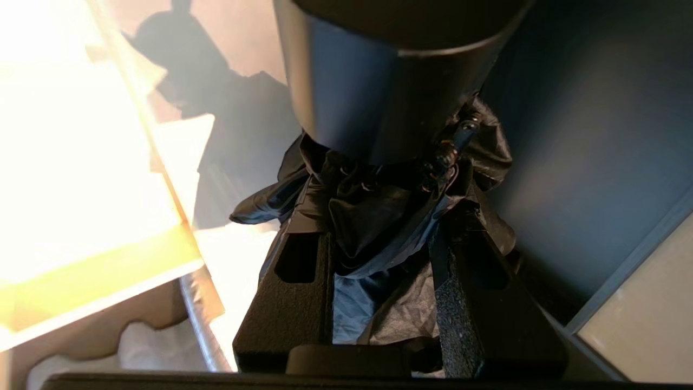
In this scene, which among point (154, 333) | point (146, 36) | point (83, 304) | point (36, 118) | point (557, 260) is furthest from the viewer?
point (154, 333)

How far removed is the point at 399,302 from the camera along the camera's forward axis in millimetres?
123

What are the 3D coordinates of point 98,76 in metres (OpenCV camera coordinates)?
(-0.212, -0.102, 0.292)

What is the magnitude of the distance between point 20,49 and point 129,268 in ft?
0.733

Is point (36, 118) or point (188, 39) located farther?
point (36, 118)

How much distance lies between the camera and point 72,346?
2.548ft

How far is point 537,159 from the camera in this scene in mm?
418

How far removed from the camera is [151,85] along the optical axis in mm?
206

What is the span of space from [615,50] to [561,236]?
21.4 centimetres

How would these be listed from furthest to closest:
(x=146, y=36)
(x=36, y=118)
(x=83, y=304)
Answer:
1. (x=83, y=304)
2. (x=36, y=118)
3. (x=146, y=36)

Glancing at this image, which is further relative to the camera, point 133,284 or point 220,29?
point 133,284

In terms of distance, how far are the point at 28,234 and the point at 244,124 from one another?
0.261 meters

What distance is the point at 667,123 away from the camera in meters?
0.302

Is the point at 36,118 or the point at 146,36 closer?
the point at 146,36

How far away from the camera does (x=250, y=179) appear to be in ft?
0.937

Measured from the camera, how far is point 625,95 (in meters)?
0.320

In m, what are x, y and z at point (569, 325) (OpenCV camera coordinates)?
(0.278, 0.162, 0.439)

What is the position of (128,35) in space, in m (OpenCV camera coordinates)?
(-0.119, -0.087, 0.186)

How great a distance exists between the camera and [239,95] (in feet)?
0.784

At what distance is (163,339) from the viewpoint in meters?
0.846

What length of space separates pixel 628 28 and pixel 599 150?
0.113 m

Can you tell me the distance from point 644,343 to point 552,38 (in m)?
0.334

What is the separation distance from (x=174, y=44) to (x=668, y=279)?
0.460 meters
